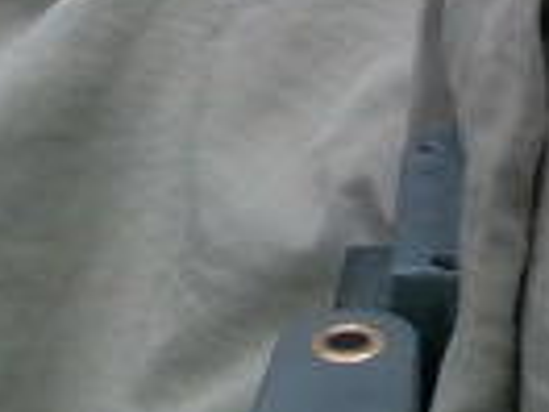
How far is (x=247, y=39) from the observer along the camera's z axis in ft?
0.539

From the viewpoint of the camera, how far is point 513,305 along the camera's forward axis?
70 millimetres

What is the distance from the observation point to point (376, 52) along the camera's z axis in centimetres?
15.0

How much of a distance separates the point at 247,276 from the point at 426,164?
0.035 m

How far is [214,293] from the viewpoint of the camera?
0.422 feet

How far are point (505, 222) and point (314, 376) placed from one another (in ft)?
0.062

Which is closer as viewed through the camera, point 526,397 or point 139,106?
point 526,397

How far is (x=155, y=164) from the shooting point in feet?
0.513

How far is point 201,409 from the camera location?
0.121 meters

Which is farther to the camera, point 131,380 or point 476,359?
point 131,380

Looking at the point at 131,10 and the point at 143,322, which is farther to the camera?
the point at 131,10

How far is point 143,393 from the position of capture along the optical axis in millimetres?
133

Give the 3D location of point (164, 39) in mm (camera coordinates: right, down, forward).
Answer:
(-19, -30, 169)

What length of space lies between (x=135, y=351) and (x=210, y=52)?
0.057 m

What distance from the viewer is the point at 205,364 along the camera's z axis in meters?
0.126

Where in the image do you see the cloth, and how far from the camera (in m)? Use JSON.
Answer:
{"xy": [101, 160], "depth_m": 0.159}

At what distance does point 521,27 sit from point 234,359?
0.068 m

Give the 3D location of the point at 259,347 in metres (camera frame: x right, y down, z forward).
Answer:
(-0.001, 0.018, 0.123)
